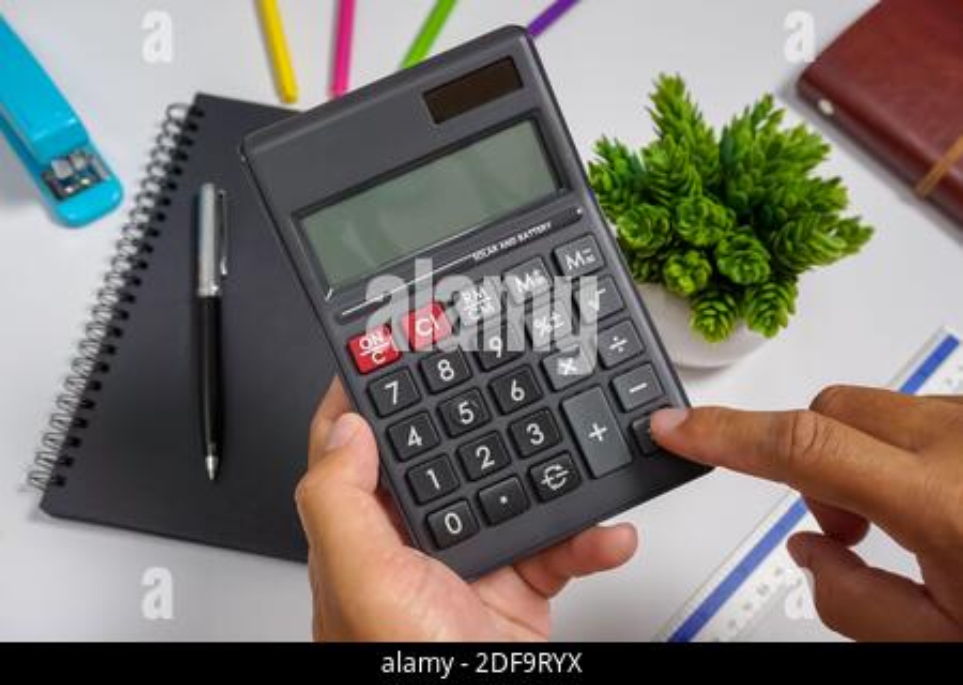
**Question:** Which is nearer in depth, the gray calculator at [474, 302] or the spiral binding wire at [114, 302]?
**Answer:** the gray calculator

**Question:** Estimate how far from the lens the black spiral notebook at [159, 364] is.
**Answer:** 66.0 centimetres

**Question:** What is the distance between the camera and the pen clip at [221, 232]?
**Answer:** 67.6 centimetres

